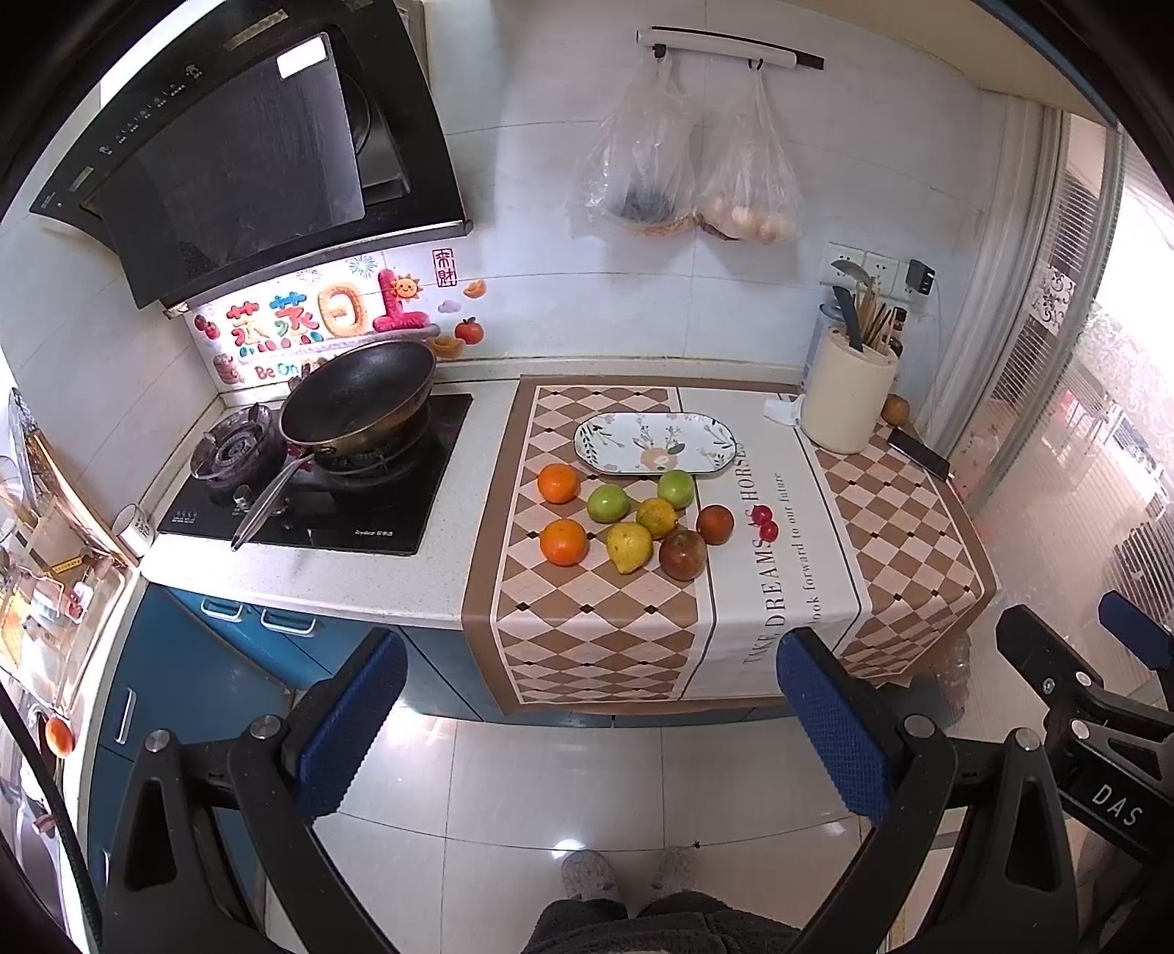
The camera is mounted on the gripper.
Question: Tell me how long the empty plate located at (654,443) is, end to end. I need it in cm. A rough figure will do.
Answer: 29 centimetres.

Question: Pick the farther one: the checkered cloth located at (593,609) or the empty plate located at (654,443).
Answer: The empty plate.

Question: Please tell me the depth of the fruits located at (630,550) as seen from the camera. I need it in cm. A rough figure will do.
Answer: 58 centimetres.

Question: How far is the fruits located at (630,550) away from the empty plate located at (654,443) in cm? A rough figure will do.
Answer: 26 centimetres.

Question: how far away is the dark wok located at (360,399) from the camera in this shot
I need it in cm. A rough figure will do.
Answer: 79 centimetres.

